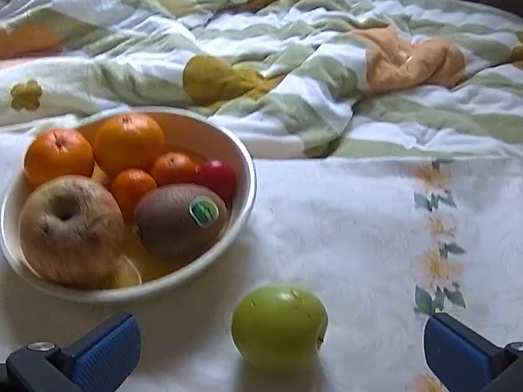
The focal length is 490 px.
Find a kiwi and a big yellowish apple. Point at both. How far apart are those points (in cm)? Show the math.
Kiwi: pixel (181, 220), depth ~ 30.6 cm
Big yellowish apple: pixel (71, 230), depth ~ 27.2 cm
Gap in the image plane ~ 6.1 cm
Depth gap = 30.6 - 27.2 = 3.4 cm
Straight-line distance = sqrt(gap in the image plane**2 + depth gap**2) = sqrt(6.1**2 + 3.4**2) = 7.0 cm
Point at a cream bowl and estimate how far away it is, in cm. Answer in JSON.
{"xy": [10, 253], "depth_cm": 29.2}
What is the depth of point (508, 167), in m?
0.387
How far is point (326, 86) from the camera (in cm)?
74.6
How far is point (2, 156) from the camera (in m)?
0.419
